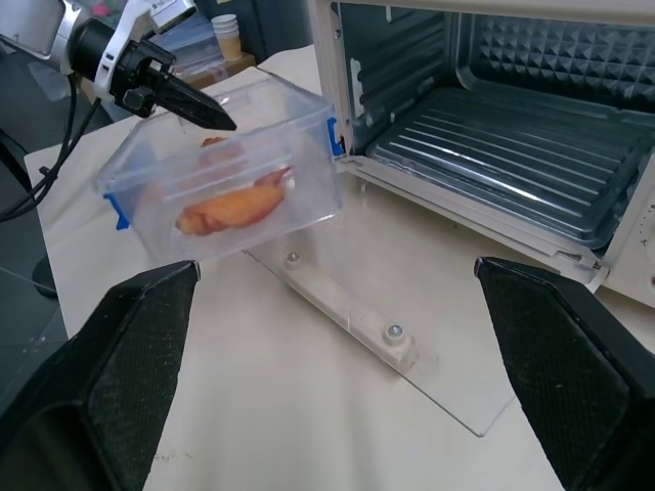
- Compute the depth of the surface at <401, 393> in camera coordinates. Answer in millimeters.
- about 255 millimeters
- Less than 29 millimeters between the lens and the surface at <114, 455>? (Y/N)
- N
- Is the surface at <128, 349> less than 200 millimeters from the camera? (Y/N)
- Y
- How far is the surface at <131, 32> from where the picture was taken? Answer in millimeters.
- about 314 millimeters
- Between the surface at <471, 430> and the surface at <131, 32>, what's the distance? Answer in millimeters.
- about 370 millimeters
